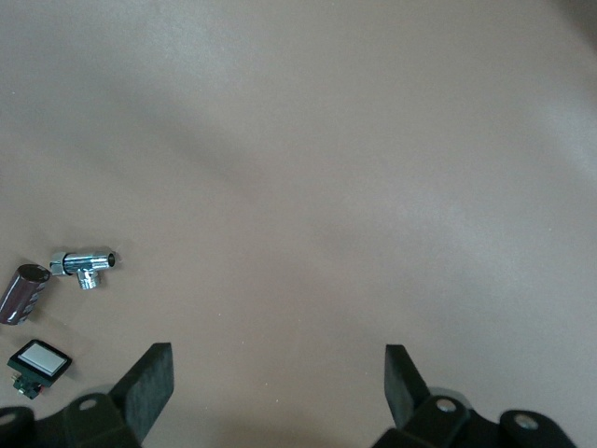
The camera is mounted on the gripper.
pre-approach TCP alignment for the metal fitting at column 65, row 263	left: 9.0 inches, then up: 0.3 inches
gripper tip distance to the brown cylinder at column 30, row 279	13.2 inches
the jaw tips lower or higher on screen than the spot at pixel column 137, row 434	higher
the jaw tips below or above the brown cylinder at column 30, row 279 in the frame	below
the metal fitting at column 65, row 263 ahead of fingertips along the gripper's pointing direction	7.9 inches
